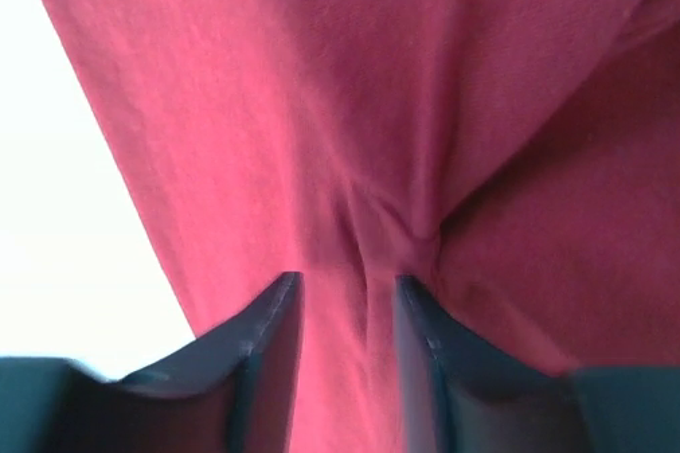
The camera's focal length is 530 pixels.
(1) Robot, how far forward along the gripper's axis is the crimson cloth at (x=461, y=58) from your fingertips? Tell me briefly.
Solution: About 0.014m, forward only.
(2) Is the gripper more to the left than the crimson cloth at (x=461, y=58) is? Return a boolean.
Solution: true
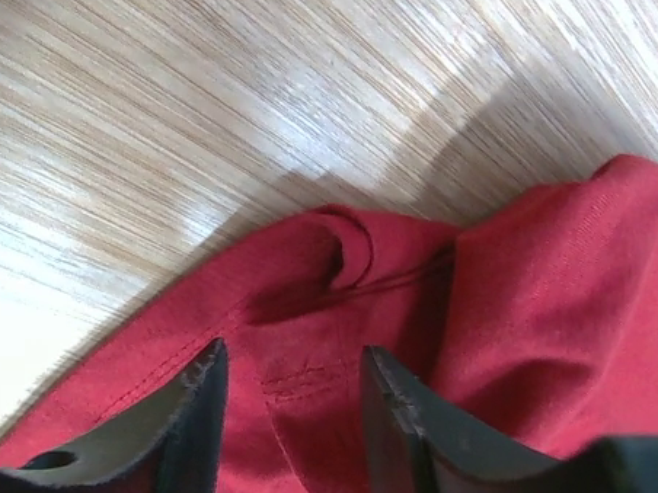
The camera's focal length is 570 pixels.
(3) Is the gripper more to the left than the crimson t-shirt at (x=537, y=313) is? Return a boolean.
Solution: true
